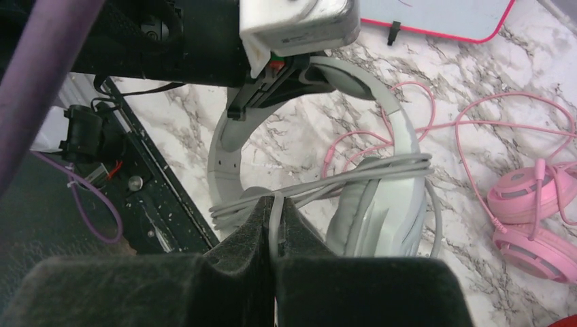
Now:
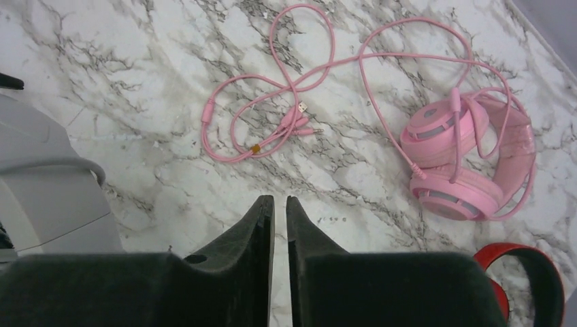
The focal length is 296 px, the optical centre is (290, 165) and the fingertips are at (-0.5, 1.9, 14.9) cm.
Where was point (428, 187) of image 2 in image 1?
[508, 240]
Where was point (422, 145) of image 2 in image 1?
[505, 203]
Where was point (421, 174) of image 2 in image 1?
[502, 228]
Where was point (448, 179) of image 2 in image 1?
[527, 236]
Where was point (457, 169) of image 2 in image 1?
[535, 228]
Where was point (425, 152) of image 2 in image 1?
[507, 209]
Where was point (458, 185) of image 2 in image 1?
[538, 244]
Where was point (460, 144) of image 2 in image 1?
[540, 208]
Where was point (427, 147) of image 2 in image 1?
[510, 206]
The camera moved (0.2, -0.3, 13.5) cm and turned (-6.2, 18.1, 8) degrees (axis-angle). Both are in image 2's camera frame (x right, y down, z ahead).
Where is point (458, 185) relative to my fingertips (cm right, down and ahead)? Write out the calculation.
Match in image 1: (538, 244)
Lens distortion: small
With the camera's turn undone = (538, 244) rotated by (6.2, -18.1, -8) degrees = (411, 177)
Parallax in x = 411 - 458 = -47 px
Pixels from centre = 411 - 290 = 121 px
Depth = (focal length * move right - pixels from centre * move ahead) / parallax = (296 * 0.2 - 121 * 13.5) / (-47) = (59.2 - 1633.5) / (-47) = -1574.3 / (-47) = 33.5 cm
Right of the camera ~ 19.3 cm
Down from the camera ~ 2.3 cm
Offset = (right, down, depth) - fingertips = (19.3, 2.3, 33.5) - (-0.5, 1.9, 14.9) = (19.8, 0.4, 18.6) cm
Between the fingers? no
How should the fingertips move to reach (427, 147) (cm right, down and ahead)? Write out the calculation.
Match in image 1: (510, 206)
Lens distortion: small
With the camera's turn undone = (510, 206) rotated by (6.2, -18.1, -8) degrees = (390, 150)
Parallax in x = 390 - 427 = -37 px
Pixels from centre = 390 - 290 = 100 px
Depth = (focal length * move right - pixels from centre * move ahead) / parallax = (296 * 0.2 - 100 * 13.5) / (-37) = (59.2 - 1350) / (-37) = -1290.8 / (-37) = 34.9 cm
Right of the camera = (x - centre x) * depth / focal length = (427 - 290) * 34.9 / 296 = 16.2 cm
Down from the camera = (y - centre y) * depth / focal length = (147 - 165) * 34.9 / 296 = -2.1 cm
Offset = (right, down, depth) - fingertips = (16.2, -2.1, 34.9) - (-0.5, 1.9, 14.9) = (16.7, -4.0, 20.0) cm
Between the fingers? no
